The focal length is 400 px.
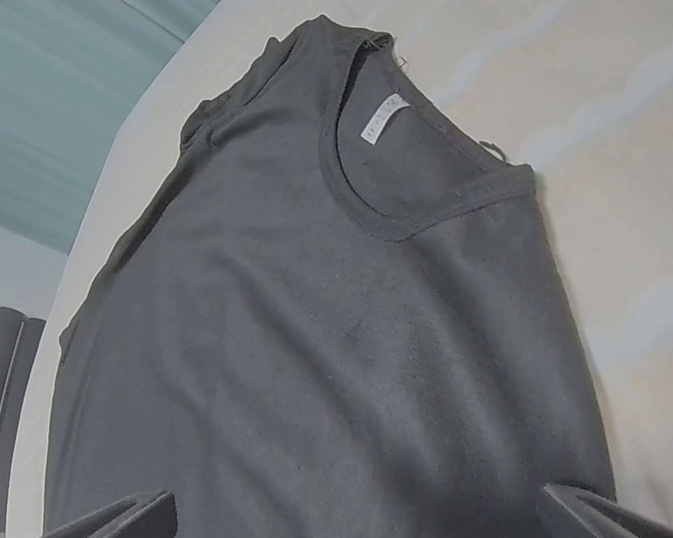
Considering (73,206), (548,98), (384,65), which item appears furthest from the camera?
(73,206)

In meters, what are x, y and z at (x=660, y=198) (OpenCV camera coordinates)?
(0.108, -0.025, 0.110)

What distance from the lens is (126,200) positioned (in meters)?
0.640

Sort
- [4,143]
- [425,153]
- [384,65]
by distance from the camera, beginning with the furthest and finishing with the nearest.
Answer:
[4,143]
[384,65]
[425,153]

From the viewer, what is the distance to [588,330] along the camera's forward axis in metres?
0.112

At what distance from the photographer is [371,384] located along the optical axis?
15.3cm

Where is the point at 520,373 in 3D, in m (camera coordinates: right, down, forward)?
(0.058, 0.032, 0.116)

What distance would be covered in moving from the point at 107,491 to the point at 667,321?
15.45 inches

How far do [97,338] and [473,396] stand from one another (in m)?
0.468

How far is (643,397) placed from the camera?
3.63 inches

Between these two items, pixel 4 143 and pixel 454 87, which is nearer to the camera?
pixel 454 87

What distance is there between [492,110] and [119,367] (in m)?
0.377

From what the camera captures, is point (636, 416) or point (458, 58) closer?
point (636, 416)

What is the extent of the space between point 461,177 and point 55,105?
211.8 centimetres

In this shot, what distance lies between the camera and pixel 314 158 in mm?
255

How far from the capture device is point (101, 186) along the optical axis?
3.282 feet

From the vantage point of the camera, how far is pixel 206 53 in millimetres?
751

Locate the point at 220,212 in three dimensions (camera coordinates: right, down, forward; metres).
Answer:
(-0.095, -0.046, 0.320)

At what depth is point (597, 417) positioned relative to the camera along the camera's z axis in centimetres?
9.6

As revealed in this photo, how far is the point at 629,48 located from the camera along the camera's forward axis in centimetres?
13.5

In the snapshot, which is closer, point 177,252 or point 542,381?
point 542,381

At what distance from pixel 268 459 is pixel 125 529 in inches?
4.44

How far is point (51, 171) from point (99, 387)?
6.792 ft
